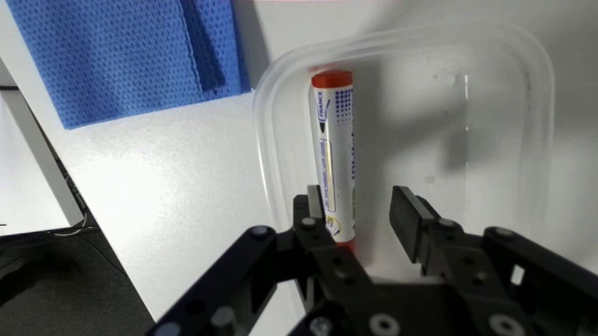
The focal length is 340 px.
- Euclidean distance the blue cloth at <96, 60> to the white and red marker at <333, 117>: 14.7cm.
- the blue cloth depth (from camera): 20.5cm.
